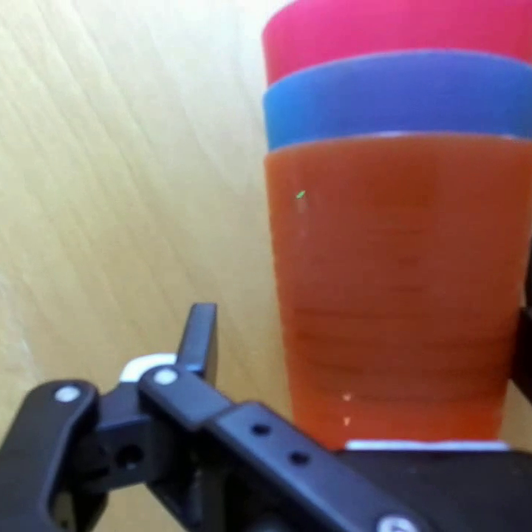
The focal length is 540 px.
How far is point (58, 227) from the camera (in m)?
0.21
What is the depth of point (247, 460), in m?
0.08
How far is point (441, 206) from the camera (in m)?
0.12
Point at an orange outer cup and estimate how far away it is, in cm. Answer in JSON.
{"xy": [402, 209], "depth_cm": 12.5}
